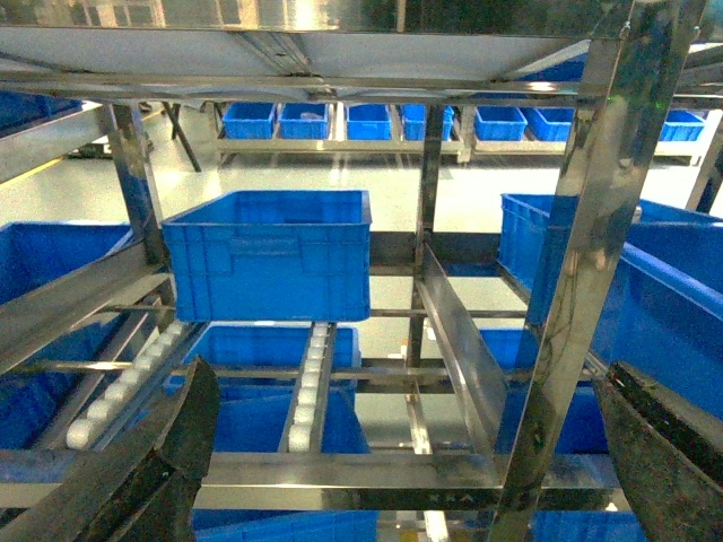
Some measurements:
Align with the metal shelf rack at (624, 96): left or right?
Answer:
Right, that's it.
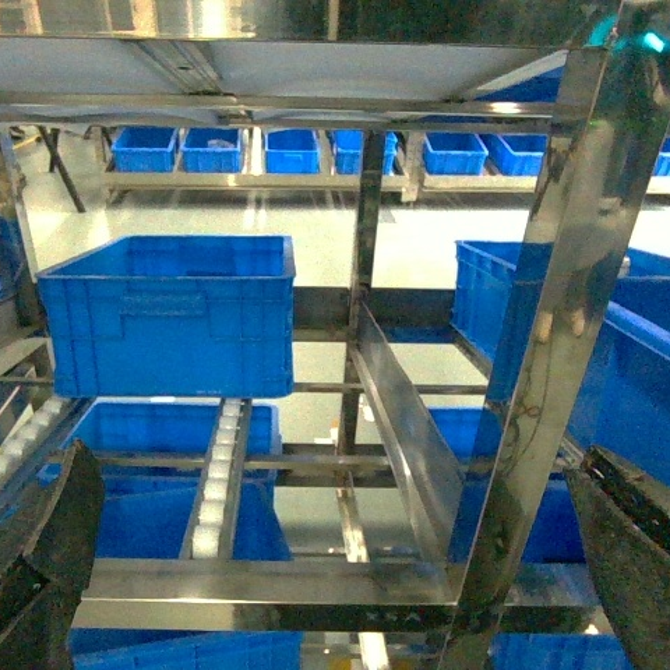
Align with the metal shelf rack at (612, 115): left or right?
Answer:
Right, that's it.
